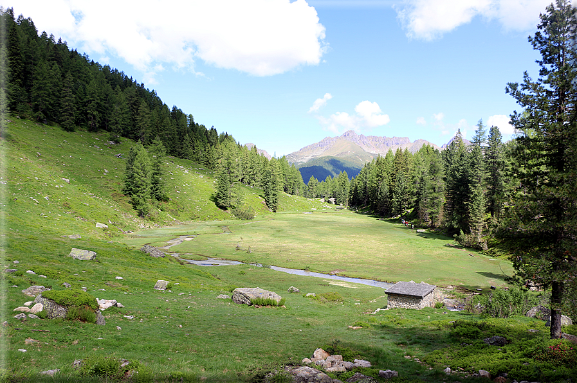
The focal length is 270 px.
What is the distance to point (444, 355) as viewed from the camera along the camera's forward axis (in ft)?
44.9

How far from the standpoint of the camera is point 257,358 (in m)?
12.3

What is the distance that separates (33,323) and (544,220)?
23.8 m

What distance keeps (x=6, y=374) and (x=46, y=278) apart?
1323cm

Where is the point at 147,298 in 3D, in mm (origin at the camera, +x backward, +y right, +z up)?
(-20297, -10408, -7913)

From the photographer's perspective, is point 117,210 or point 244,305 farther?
point 117,210

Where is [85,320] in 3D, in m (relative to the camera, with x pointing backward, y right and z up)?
(-12.82, -9.46, -6.05)

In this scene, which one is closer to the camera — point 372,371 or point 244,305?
point 372,371

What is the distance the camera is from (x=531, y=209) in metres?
14.0

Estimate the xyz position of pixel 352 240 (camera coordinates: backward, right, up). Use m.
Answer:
(-68.00, 15.76, -12.18)

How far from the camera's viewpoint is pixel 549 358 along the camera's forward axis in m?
11.2

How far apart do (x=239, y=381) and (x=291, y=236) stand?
6205 centimetres

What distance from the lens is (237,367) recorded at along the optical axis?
10.9m

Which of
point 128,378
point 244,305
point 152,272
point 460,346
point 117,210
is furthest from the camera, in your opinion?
point 117,210

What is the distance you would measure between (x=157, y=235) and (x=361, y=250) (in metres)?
45.5

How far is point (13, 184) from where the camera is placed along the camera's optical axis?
45125 mm

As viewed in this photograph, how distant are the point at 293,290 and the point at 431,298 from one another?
14.0m

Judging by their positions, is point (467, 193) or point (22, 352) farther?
point (467, 193)

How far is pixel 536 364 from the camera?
35.8 ft

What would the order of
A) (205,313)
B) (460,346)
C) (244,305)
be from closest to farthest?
(460,346), (205,313), (244,305)

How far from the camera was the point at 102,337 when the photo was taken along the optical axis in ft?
38.6

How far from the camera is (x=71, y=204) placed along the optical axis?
51.6 metres

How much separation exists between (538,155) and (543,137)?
0.94 metres
